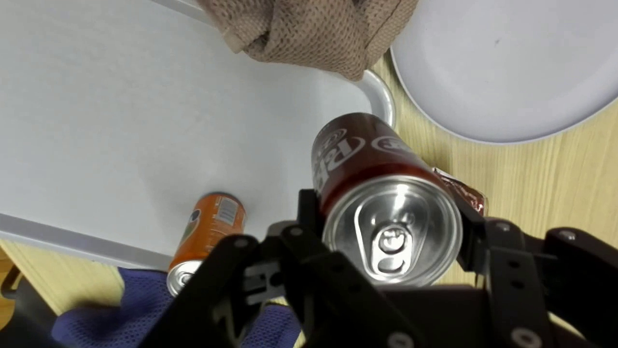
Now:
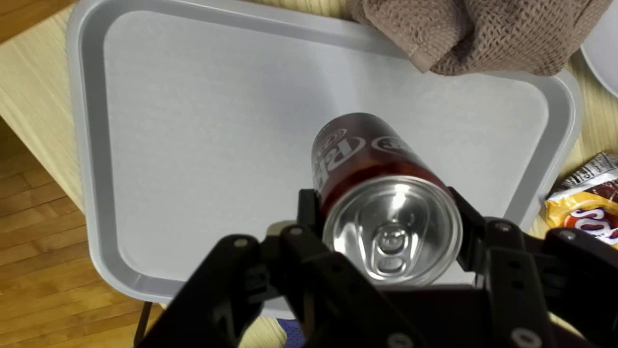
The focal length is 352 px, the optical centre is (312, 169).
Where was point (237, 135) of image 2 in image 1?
[80, 79]
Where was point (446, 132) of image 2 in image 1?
[284, 116]
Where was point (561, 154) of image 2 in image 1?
hidden
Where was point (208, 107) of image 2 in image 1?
[49, 44]
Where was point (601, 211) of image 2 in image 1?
hidden
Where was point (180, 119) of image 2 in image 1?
[18, 51]
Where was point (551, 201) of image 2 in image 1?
hidden
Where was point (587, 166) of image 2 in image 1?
hidden
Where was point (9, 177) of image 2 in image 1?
out of view
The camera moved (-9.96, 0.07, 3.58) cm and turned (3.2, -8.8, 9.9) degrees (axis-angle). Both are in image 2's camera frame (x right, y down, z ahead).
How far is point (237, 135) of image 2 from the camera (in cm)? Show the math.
Match in image 1: (80, 79)
Lens distortion: small
Corrected for the turn = (80, 79) rotated by (-3.2, 8.8, -9.9) degrees = (143, 139)
Disparity in x = 143 − 237 = -94 px
Pixels from centre = 143 − 312 = -169 px
Depth = (focal length × move right − pixels from centre × move ahead) ÷ disparity = (352 × (-9.96) − (-169) × 3.58) ÷ (-94) = (-3505.92 − (-605.02)) ÷ (-94) = -2900.9 ÷ (-94) = 30.9 cm
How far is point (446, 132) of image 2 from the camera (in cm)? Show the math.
Match in image 1: (284, 116)
Lens distortion: small
Corrected for the turn = (284, 116) rotated by (-3.2, 8.8, -9.9) degrees = (331, 137)
Disparity in x = 331 − 446 = -115 px
Pixels from centre = 331 − 312 = 19 px
Depth = (focal length × move right − pixels from centre × move ahead) ÷ disparity = (352 × (-9.96) − 19 × 3.58) ÷ (-115) = (-3505.92 − 68.02) ÷ (-115) = -3573.94 ÷ (-115) = 31.1 cm
